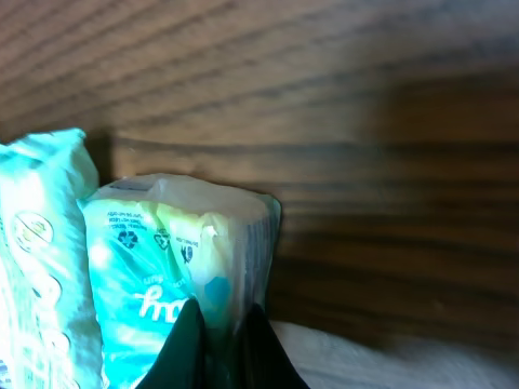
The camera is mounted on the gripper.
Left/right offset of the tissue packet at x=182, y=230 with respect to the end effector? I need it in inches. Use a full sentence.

Compared with the fingertips, the tissue packet at x=182, y=230 sits off to the side by 0.5 in to the left.

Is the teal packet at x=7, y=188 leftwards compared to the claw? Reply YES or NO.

YES.

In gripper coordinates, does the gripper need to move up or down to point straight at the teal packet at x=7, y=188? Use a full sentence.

For pointing at the teal packet at x=7, y=188, the required vertical shift in gripper coordinates is up.

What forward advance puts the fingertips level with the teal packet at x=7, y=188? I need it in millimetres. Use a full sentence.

Along the gripper's pointing direction, the teal packet at x=7, y=188 lies ahead of the fingertips by 20 mm.

